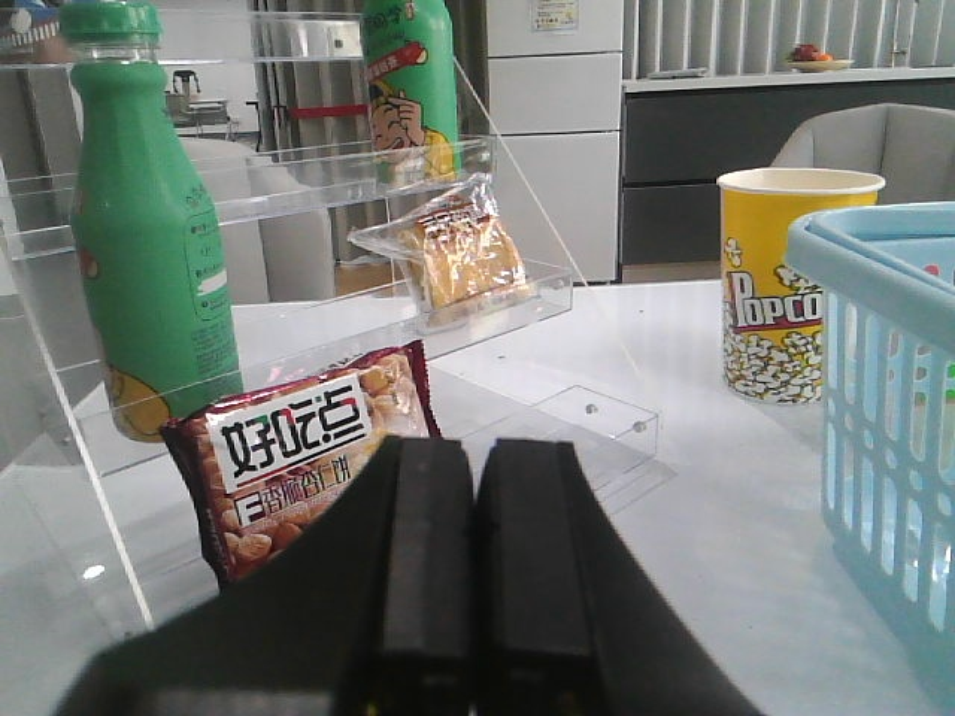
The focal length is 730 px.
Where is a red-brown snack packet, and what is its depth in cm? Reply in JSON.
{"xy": [266, 455], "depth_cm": 34.8}
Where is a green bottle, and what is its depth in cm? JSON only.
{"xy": [143, 223], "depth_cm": 33.5}
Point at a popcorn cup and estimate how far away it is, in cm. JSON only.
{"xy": [770, 305], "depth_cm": 57.2}
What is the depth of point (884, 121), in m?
1.695
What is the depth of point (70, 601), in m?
0.408
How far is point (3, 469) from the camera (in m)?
0.554
